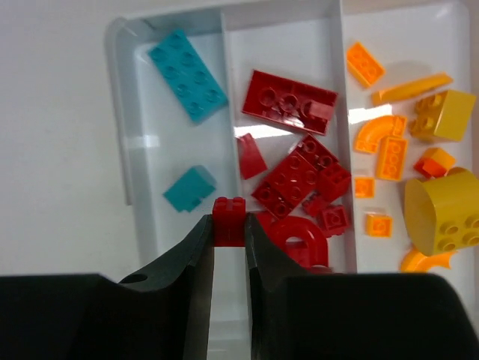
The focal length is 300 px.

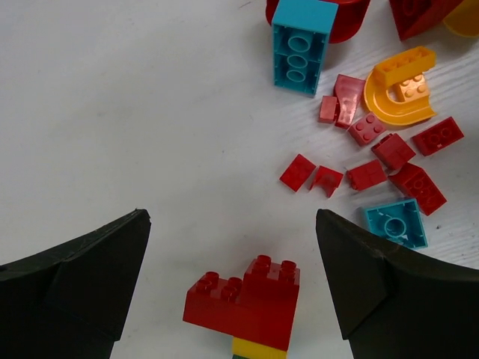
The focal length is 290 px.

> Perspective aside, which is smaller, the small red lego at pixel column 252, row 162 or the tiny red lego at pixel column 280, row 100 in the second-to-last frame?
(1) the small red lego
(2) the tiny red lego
(1)
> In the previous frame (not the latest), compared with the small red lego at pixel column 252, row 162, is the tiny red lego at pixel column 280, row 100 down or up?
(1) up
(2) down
(1)
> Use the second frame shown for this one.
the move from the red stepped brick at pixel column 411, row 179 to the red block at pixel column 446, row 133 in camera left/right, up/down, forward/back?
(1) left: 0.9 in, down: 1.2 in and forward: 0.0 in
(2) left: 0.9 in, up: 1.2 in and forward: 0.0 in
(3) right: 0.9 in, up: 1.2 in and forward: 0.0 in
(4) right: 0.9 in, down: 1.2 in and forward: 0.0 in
(3)
